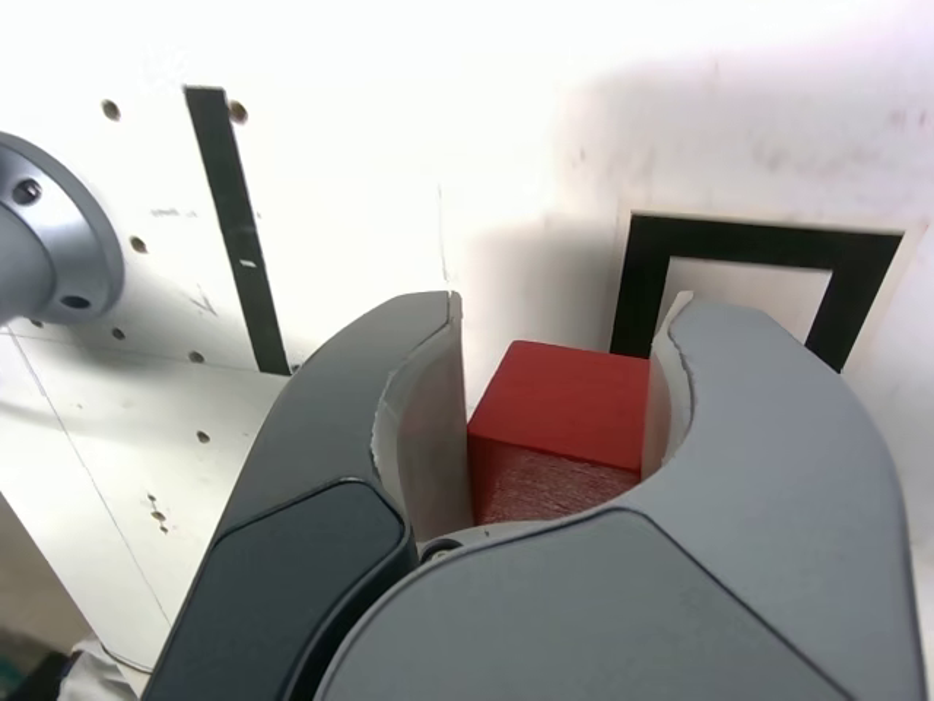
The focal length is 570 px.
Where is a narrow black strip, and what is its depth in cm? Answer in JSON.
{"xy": [206, 101], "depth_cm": 24.1}
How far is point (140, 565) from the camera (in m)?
0.490
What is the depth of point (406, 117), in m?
0.226
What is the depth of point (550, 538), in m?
0.061
